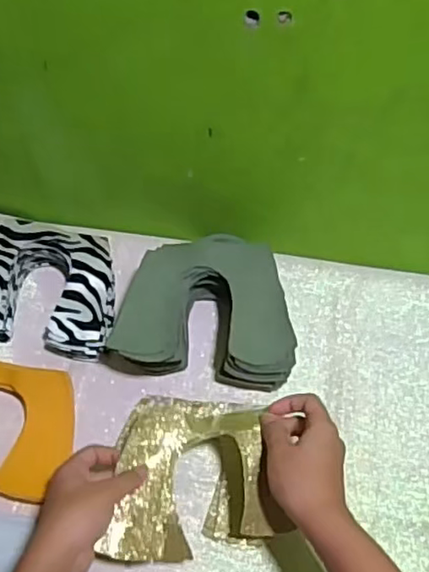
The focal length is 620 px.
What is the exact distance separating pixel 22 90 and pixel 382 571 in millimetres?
504

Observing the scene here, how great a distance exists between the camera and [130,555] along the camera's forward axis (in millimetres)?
482

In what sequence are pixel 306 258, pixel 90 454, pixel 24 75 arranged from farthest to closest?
pixel 306 258
pixel 24 75
pixel 90 454

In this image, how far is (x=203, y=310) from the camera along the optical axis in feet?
2.20

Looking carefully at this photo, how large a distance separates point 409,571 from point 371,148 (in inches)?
14.98

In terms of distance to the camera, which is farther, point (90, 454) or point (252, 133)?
point (252, 133)

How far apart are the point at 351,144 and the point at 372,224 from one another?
0.375 ft

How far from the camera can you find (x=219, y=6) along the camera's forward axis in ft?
1.57

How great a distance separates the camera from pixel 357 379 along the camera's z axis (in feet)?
2.09

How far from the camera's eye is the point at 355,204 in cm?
63.2

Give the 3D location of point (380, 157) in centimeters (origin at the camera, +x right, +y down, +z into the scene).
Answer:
(15.2, -11.7, 57.9)

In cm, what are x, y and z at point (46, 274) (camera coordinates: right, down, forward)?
(-18.6, -1.2, 68.7)

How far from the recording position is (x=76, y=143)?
2.055 ft

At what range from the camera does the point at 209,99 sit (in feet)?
1.81

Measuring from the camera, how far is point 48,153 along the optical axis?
64.3 centimetres

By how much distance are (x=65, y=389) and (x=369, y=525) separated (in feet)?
1.04

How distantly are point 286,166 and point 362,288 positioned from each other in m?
0.18

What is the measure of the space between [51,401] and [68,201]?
0.23 metres

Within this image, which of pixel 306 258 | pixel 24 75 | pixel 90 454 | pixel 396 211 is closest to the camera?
pixel 90 454

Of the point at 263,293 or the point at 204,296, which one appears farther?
the point at 204,296

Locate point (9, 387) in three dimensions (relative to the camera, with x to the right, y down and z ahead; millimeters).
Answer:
(-201, 100, 599)

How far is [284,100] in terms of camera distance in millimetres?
535

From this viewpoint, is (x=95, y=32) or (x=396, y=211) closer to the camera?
(x=95, y=32)
